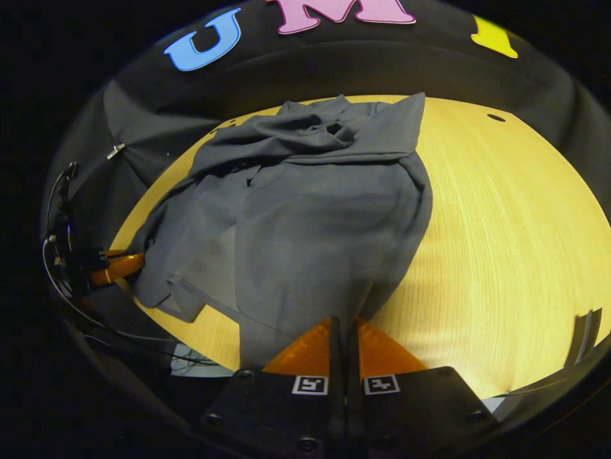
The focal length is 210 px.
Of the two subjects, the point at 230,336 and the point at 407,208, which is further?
the point at 407,208

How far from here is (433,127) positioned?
0.287 meters

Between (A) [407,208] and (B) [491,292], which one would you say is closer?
(B) [491,292]

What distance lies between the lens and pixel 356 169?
0.242 meters

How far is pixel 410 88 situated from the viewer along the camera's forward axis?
1.378 ft

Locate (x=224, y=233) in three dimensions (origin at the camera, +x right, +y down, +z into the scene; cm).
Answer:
(-9.4, 0.5, 22.3)

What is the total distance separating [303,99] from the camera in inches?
22.77

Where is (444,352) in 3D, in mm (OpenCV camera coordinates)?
(92, 99, 92)

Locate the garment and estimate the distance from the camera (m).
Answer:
[324,217], 0.199 m

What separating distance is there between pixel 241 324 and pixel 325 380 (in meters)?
0.115

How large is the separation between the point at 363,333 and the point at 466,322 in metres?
0.081

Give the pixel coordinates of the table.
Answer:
[516,223]

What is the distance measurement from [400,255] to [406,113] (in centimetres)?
27.8

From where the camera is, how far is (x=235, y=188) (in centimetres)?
27.3

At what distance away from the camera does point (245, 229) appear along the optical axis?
21.0cm

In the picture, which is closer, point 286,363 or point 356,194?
point 286,363

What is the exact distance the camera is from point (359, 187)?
217 millimetres

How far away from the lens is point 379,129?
27.7 cm

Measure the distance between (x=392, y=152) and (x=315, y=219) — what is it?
0.488 ft
